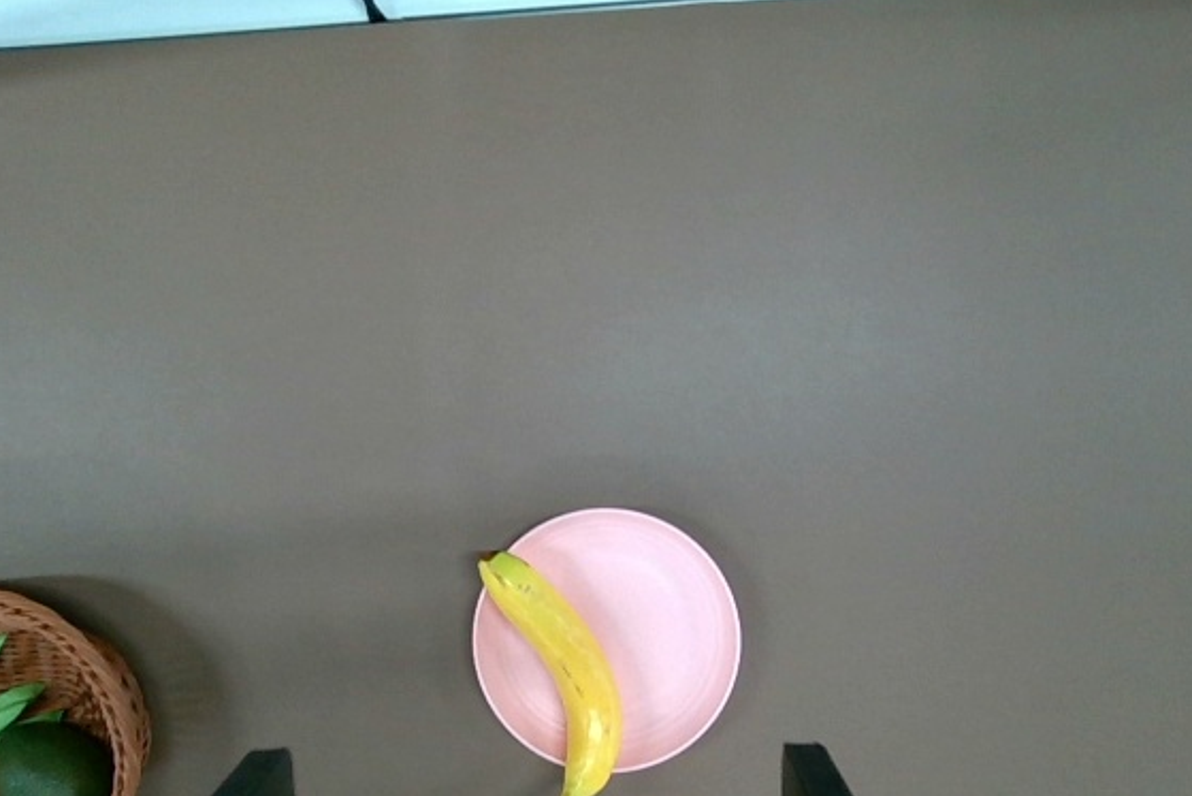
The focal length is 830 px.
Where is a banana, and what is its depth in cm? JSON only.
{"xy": [525, 596], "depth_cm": 57.5}
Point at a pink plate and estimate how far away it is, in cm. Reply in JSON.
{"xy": [657, 605], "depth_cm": 62.1}
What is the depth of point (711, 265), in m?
0.615
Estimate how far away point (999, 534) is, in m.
0.615
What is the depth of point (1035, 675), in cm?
61.8
